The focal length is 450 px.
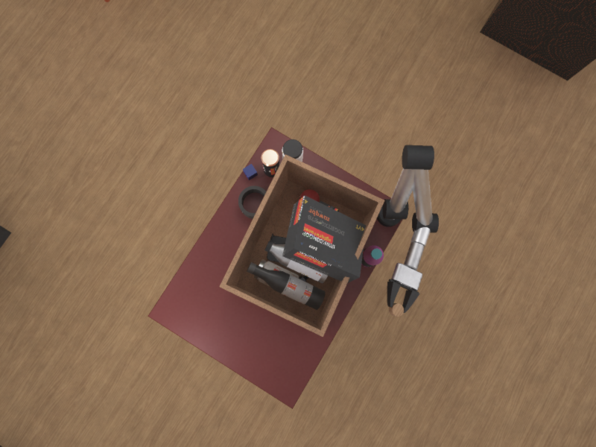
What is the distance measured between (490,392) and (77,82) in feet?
7.941

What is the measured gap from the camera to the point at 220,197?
2.106m

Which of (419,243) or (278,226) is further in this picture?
(278,226)

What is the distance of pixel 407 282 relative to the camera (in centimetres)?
128.5

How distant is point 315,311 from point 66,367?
1.286 metres

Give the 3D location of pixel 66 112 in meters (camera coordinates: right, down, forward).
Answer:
(-1.120, -0.539, 2.161)

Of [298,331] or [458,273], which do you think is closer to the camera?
[298,331]

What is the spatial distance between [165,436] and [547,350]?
68.52 inches

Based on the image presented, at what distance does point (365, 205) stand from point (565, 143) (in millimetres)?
1443

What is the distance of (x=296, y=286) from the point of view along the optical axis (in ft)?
4.148

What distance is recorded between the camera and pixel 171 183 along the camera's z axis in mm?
2113

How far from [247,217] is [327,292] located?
0.345 meters

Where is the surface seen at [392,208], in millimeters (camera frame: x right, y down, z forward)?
(276, -42, 1297)

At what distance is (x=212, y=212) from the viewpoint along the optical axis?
82.42 inches

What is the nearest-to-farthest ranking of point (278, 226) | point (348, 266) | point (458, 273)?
1. point (348, 266)
2. point (278, 226)
3. point (458, 273)

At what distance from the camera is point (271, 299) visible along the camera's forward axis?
4.532 ft

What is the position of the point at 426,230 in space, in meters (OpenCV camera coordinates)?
(0.378, 0.021, 1.312)

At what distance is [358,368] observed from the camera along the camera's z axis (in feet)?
6.537

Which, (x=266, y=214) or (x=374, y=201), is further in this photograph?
(x=266, y=214)

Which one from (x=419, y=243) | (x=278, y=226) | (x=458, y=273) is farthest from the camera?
(x=458, y=273)

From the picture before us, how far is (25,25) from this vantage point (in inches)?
87.73

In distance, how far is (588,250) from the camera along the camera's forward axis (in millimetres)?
2091

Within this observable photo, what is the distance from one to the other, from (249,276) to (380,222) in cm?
44.4
